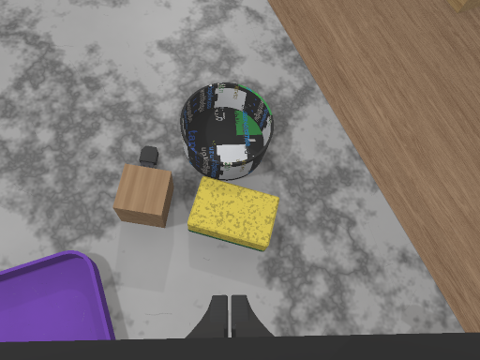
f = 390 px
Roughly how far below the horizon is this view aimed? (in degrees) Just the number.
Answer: 67
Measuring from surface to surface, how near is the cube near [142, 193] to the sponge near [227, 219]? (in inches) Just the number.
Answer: 1.0
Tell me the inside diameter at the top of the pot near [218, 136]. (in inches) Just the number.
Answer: 3.9
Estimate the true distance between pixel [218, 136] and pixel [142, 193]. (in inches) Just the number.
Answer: 5.0
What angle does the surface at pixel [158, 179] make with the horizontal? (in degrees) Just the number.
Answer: 0
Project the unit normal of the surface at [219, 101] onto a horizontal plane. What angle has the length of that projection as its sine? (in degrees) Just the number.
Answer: 87
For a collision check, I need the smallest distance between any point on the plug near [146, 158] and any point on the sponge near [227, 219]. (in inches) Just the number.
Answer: 2.3
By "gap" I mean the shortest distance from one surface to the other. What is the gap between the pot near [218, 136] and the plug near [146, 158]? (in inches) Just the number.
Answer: 1.2
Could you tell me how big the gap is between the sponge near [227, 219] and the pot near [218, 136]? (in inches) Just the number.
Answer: 0.4
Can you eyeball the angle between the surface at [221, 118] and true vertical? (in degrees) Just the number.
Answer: 90
